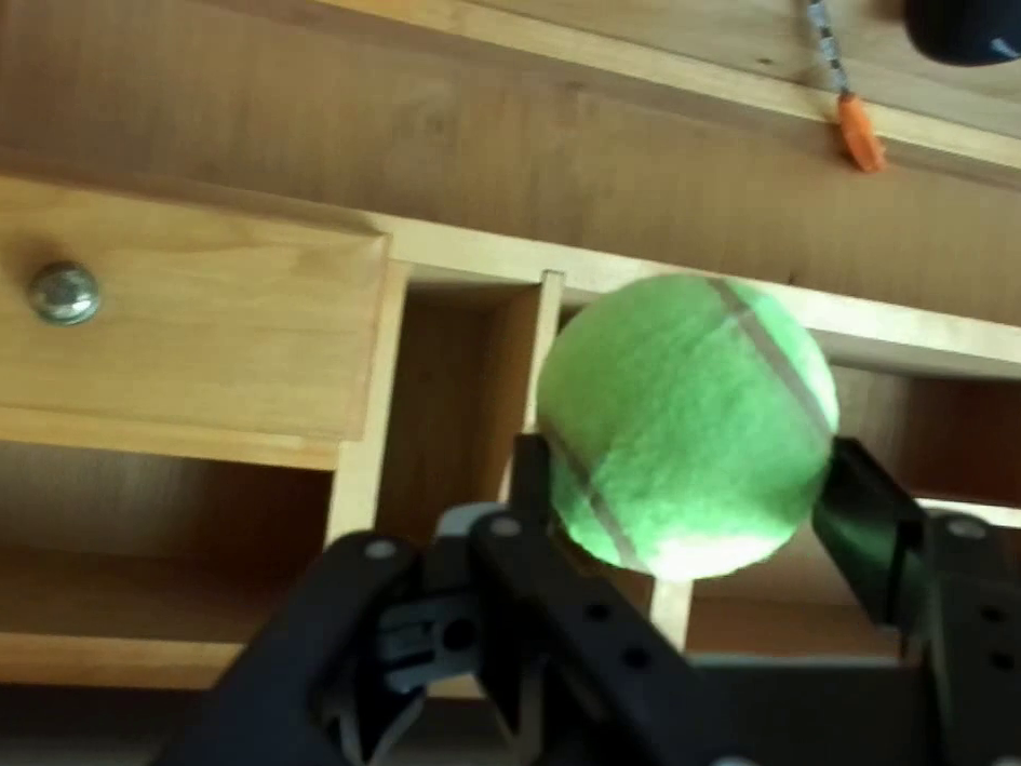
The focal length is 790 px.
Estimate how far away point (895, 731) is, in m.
0.09
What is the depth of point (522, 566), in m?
0.11
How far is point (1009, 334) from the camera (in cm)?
39.8
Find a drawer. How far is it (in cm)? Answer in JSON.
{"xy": [205, 312], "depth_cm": 29.7}
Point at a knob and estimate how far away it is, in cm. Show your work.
Location: (64, 293)
Edge pixels: (63, 261), (63, 326)
Apparent size = 326 - 261 = 65 px
True size ≈ 2.3 cm
Depth = focal length × true size / apparent size = 790 × 2.3 / 65 = 28.0 cm
